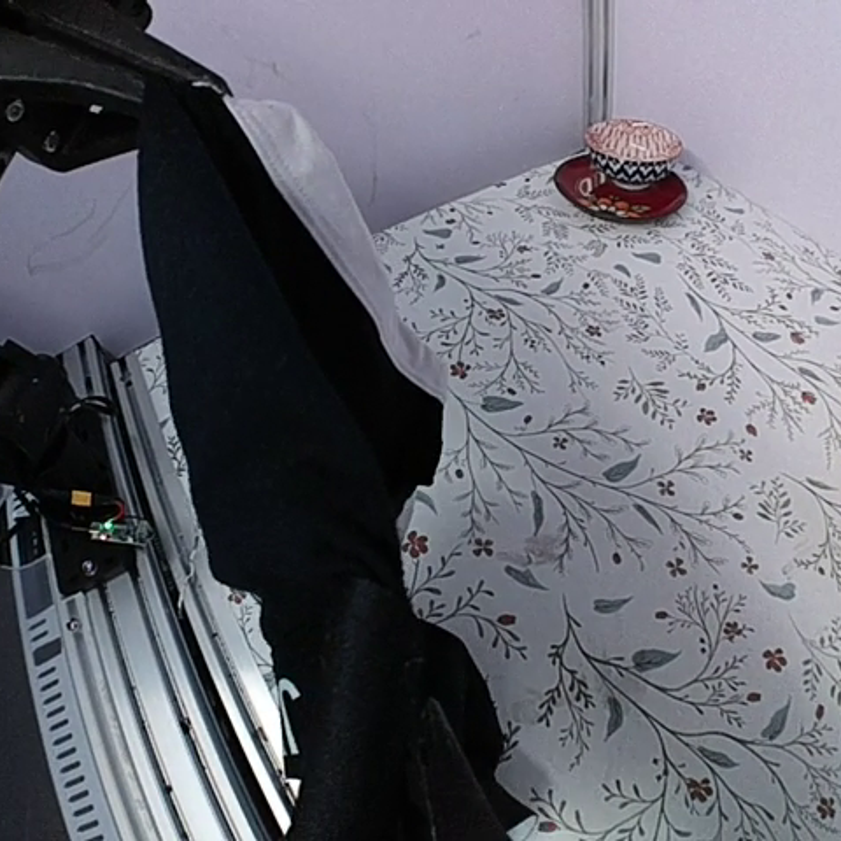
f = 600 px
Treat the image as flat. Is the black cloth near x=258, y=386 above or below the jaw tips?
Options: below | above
above
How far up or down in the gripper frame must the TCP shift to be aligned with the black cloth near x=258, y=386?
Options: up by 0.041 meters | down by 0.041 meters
up by 0.041 meters
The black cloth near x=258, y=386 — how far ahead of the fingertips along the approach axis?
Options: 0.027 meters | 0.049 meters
0.049 meters
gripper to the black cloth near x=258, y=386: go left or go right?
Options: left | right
left
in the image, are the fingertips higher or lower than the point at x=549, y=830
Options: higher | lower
higher
